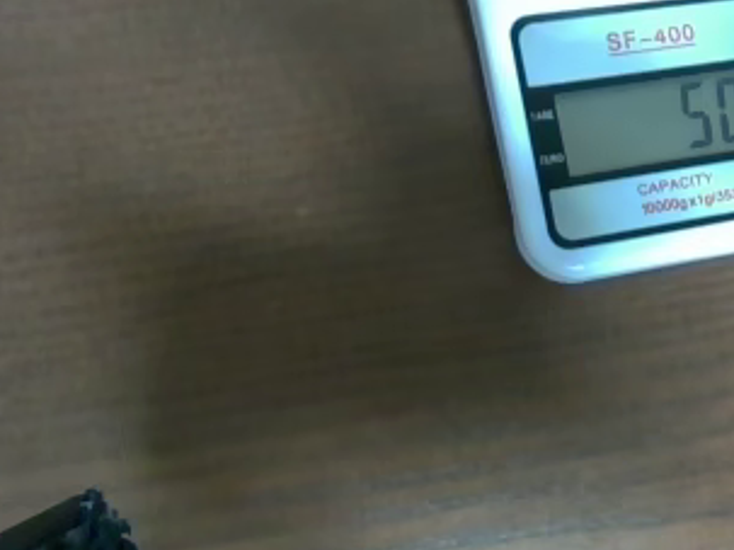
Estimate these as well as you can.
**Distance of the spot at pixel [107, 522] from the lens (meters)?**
0.098

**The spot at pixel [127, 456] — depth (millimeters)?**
185

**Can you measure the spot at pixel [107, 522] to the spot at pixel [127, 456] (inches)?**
3.6

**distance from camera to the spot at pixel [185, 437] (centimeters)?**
18.5

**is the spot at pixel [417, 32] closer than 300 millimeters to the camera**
Yes

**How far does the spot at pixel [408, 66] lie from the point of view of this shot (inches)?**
8.0

